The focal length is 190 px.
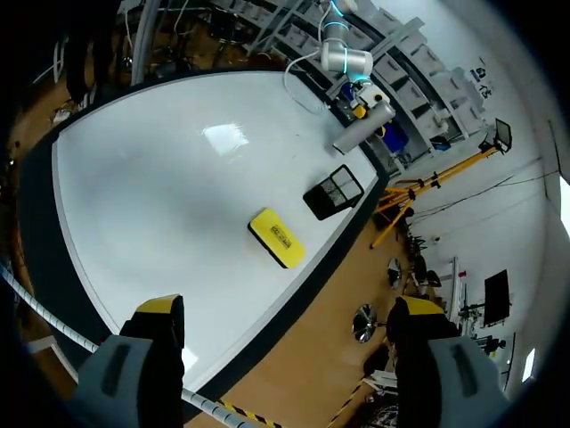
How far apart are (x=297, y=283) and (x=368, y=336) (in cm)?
158.0

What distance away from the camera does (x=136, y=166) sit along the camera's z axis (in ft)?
0.792

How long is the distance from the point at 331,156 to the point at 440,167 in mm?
2056

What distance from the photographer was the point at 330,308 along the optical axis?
1312 millimetres

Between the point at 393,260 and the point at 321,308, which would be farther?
the point at 393,260

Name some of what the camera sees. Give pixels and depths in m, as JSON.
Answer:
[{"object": "eraser", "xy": [277, 237], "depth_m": 0.324}, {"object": "probe", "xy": [364, 131], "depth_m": 0.395}, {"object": "holder", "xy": [334, 191], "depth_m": 0.359}]

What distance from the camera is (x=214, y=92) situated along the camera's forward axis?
38.5 centimetres

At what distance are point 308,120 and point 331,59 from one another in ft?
0.732

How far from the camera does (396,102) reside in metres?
1.585

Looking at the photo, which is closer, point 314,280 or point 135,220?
point 135,220

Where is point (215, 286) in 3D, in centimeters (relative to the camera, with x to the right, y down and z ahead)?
(-11.6, 10.6, 26.3)

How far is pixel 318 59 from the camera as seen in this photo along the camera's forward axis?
154.0 cm

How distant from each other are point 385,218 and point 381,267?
0.592 meters

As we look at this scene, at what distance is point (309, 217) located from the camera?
0.412m

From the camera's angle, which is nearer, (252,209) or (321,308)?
(252,209)

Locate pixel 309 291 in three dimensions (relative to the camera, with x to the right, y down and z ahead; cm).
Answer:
(3.9, 14.5, 35.3)

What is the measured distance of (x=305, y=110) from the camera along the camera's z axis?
56.2 centimetres

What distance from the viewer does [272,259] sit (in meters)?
0.332
